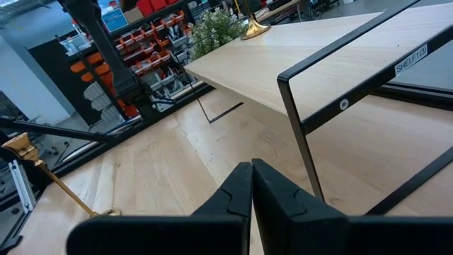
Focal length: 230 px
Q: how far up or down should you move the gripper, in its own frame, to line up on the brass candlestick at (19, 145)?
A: It's 2.8 in down in the gripper's frame.
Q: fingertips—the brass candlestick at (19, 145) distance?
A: It measures 13.6 in.
